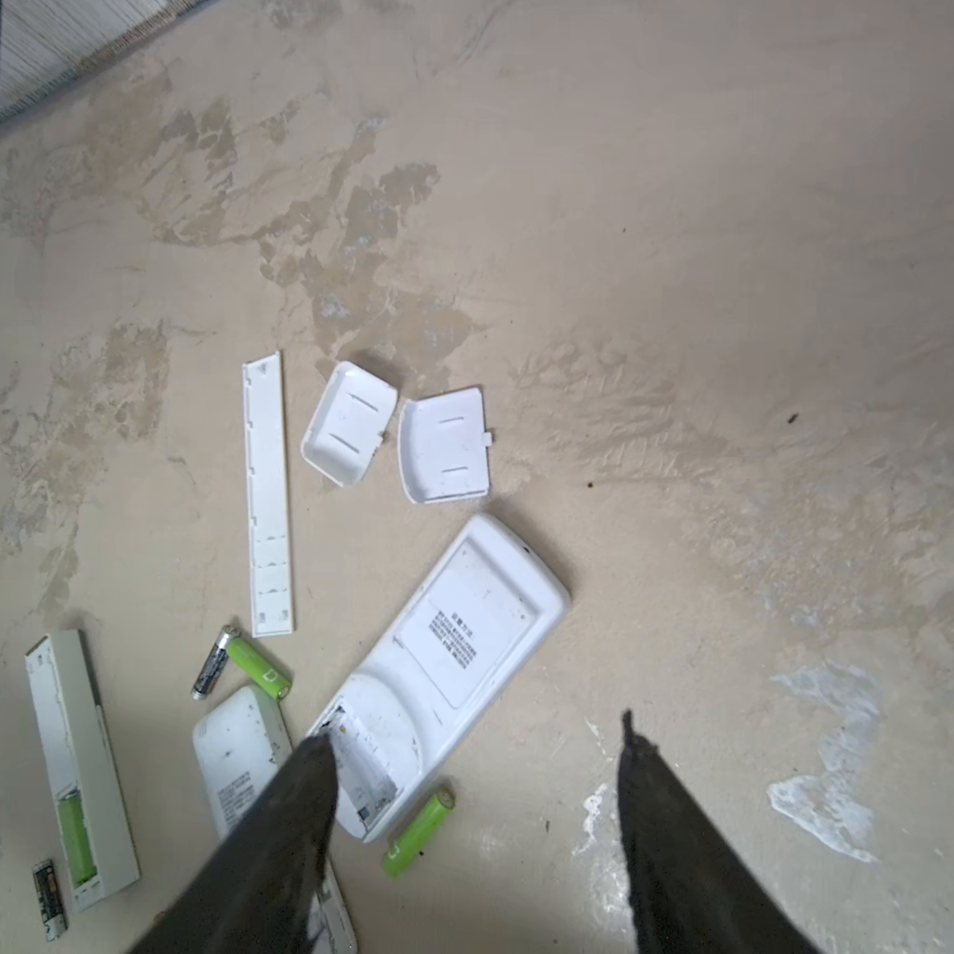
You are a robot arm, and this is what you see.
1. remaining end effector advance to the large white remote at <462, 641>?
11.4 cm
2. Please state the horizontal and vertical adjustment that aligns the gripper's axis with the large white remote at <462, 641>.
0.2 cm left / 8.0 cm down
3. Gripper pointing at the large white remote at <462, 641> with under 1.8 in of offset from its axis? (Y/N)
N
